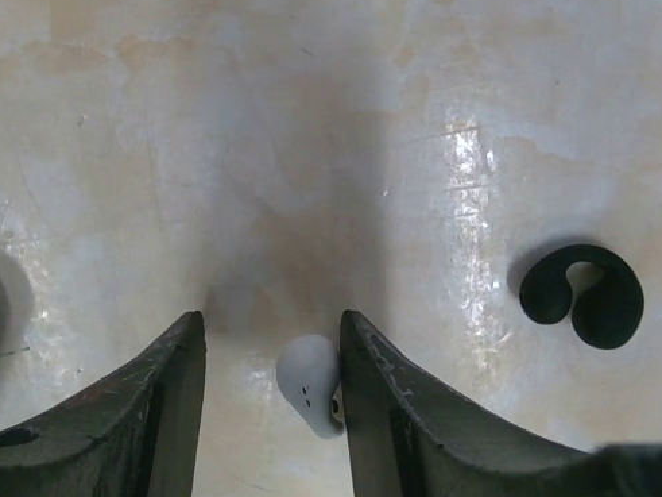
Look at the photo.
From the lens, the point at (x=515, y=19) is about 132 millimetres away.
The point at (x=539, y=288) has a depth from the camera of 142 millimetres.
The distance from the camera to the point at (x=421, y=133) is 139 millimetres.
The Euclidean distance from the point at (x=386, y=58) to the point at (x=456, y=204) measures 38 millimetres.
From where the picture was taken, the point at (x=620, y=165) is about 141 millimetres away.
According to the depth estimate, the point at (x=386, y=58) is 134 millimetres from the camera.
